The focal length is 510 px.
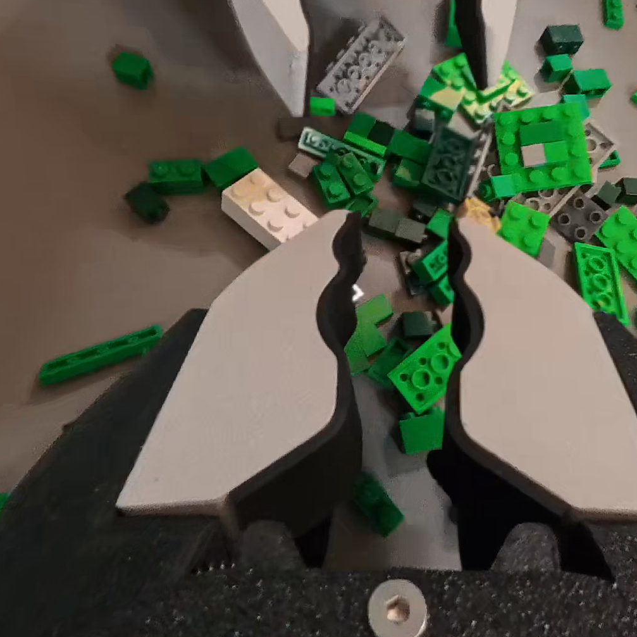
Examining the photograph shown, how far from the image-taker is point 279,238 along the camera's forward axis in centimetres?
16.5

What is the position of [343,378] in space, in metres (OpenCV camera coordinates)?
(0.005, 0.009, 0.082)

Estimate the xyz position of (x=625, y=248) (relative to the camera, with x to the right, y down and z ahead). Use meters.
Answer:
(0.117, -0.026, 0.174)

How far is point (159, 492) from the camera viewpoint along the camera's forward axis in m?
0.071

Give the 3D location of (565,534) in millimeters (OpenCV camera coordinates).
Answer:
(31, 26, 61)

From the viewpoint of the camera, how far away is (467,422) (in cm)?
7.3

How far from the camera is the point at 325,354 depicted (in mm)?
86

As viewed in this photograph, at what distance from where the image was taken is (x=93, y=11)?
198 mm

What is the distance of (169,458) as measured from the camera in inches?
2.94

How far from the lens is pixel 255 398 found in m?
0.081

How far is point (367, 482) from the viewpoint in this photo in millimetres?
149

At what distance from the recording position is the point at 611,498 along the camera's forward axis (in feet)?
0.201
